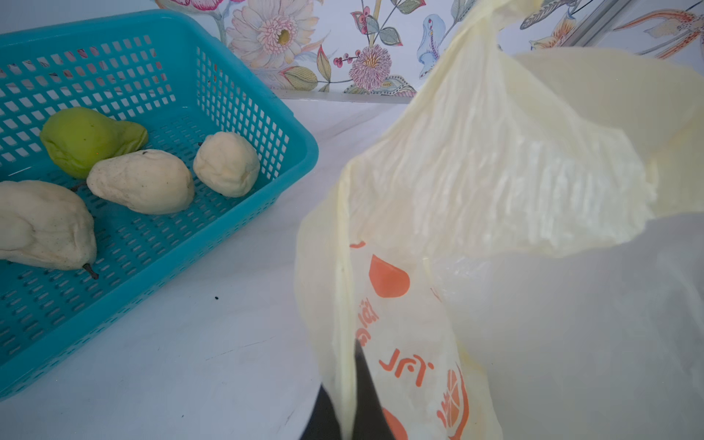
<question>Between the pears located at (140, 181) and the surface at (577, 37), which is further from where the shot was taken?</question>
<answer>The surface at (577, 37).</answer>
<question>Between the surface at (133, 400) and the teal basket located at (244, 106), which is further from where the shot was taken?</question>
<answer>The teal basket located at (244, 106).</answer>
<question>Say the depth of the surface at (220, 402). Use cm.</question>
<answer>23.2 centimeters.</answer>
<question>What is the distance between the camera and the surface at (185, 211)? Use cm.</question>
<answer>29.3 centimeters.</answer>
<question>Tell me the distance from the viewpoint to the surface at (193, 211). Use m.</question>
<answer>0.295 meters.</answer>
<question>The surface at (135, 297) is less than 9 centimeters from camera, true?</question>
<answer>No.</answer>
